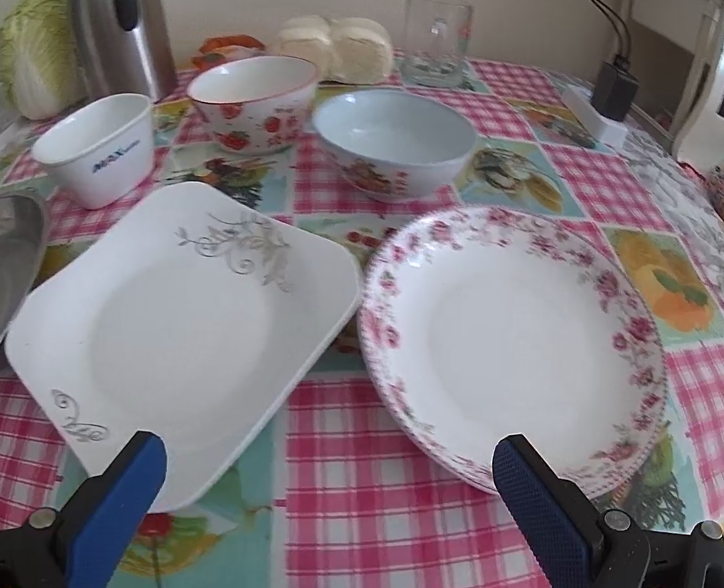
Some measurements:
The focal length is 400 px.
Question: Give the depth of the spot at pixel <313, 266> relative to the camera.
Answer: 8.1 in

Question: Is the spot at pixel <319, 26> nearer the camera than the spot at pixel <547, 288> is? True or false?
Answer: false

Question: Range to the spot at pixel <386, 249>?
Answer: 8.3 in

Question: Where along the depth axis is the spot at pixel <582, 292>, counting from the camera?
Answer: 9.0 in

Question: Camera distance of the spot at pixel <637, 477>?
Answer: 6.3 in

